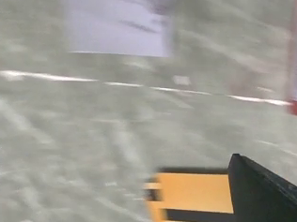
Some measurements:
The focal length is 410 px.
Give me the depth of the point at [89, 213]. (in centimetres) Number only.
40.5
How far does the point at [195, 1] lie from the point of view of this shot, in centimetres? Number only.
28.6
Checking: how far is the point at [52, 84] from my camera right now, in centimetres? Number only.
36.0
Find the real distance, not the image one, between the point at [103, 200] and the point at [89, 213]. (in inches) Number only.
1.1
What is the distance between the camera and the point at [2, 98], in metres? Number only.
0.389
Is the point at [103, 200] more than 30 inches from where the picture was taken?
no
